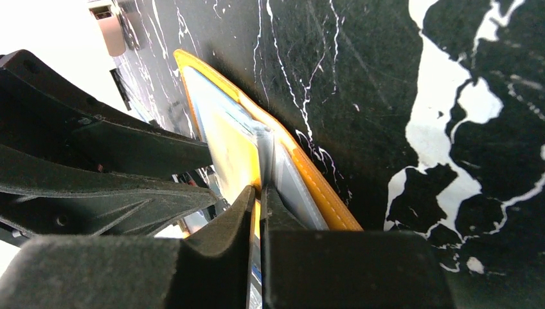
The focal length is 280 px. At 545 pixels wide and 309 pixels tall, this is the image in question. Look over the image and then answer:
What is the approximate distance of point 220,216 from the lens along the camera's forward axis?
97 millimetres

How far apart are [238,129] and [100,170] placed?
119 mm

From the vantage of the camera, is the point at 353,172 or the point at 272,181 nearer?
the point at 353,172

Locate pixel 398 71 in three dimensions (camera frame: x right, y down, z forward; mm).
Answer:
(29, -20, 65)

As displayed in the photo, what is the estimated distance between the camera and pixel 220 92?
0.138 meters

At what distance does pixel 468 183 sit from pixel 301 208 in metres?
0.063

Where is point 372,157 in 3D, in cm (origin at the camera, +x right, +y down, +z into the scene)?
(3.0, 0.0, 8.4)

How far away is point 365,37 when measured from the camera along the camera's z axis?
0.068 meters

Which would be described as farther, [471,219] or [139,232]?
[139,232]

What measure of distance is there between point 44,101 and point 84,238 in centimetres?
15.9

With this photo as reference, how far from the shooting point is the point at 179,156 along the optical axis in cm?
18.7

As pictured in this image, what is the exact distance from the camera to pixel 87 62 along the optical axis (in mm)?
529

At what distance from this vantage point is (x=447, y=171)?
2.59 inches

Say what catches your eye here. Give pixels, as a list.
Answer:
- clear sleeve [292,189]

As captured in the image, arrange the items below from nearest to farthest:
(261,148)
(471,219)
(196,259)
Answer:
(196,259)
(471,219)
(261,148)

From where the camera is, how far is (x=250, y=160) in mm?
135

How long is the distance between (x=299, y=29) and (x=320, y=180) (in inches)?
2.05

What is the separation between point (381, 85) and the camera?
0.070m
